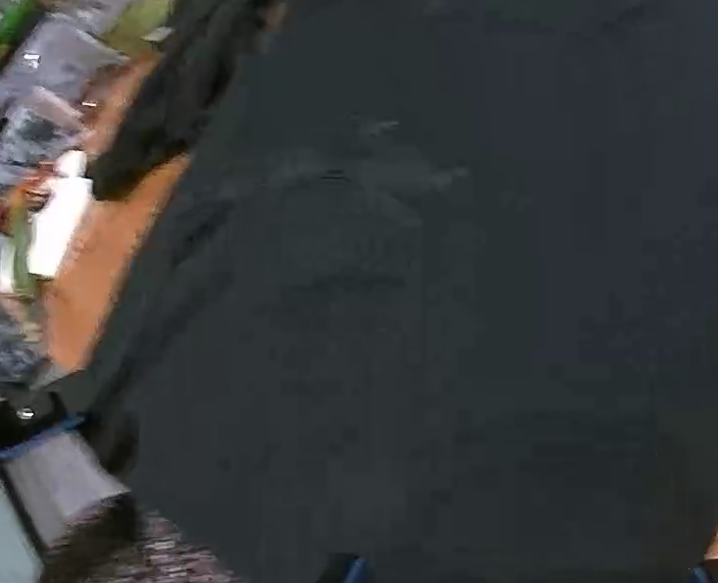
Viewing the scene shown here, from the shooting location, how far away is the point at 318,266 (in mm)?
238

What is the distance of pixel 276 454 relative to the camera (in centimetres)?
21.8

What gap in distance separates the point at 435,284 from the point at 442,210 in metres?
0.030

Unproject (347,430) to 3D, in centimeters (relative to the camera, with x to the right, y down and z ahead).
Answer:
(-0.5, 4.7, 20.4)

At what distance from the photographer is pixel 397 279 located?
8.52 inches

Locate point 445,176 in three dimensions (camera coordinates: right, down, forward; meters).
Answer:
(0.031, -0.044, 0.224)

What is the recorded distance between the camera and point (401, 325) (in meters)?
0.208

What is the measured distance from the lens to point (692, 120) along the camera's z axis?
6.97 inches

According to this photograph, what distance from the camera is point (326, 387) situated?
0.708 feet

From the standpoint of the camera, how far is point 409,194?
0.756 ft

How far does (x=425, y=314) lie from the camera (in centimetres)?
20.4

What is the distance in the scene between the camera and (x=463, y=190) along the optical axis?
21.6 cm

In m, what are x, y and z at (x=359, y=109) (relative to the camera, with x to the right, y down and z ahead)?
(-0.003, -0.083, 0.271)

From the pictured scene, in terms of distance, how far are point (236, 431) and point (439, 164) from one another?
0.129 metres

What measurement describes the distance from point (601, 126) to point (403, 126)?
86 millimetres
